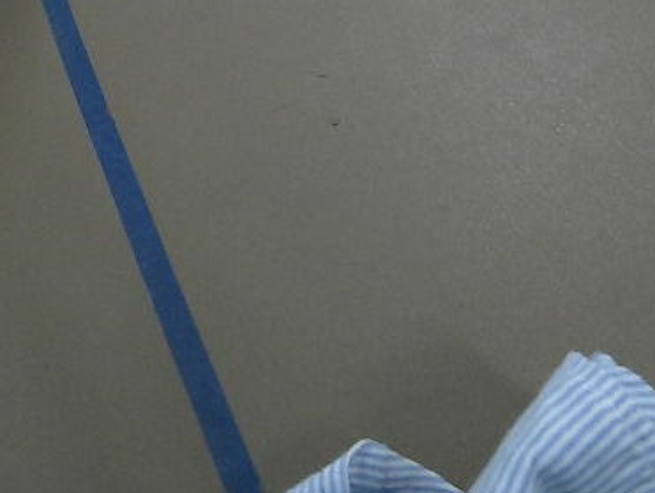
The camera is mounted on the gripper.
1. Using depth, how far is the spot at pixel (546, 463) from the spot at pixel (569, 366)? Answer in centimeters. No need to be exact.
2 cm.
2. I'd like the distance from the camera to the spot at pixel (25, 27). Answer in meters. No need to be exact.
0.34 m.
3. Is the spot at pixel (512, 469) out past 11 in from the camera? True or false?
False.
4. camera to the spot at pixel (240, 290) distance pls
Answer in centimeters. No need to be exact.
26 cm.
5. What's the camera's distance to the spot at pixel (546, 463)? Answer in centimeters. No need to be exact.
16 cm.
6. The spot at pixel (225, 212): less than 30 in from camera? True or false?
True.
